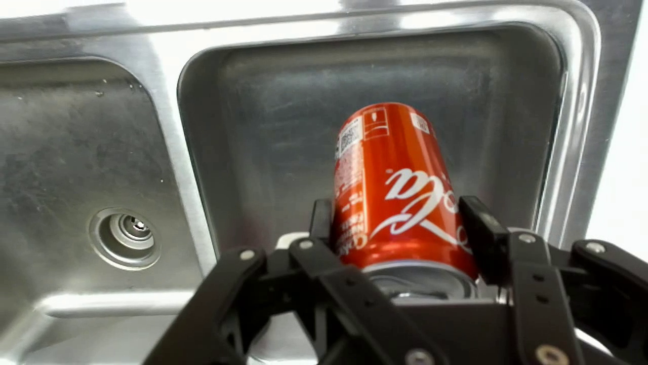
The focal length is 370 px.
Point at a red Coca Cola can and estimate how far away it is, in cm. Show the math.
Location: (400, 151)
Edges: (333, 227), (452, 190)
Apparent size = sqrt((452 - 333)^2 + (227 - 190)^2) = 125 px
Physical size ≈ 4.8 cm
Depth = focal length * physical size / apparent size = 370 * 4.8 / 125 = 14.2 cm
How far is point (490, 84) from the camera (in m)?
0.430
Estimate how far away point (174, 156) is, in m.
0.371
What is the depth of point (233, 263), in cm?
11.2
